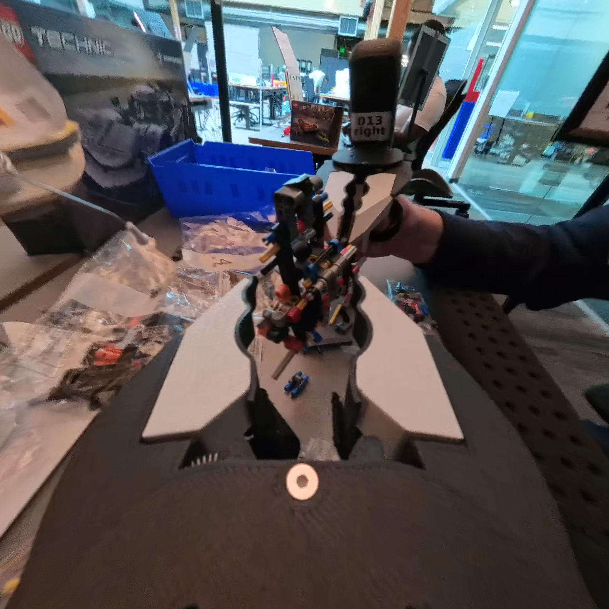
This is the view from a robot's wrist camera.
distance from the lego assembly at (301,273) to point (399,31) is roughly 417.8 cm
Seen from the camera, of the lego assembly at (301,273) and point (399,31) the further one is point (399,31).
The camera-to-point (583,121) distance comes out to 50.4 cm.
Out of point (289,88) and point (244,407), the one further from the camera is point (289,88).
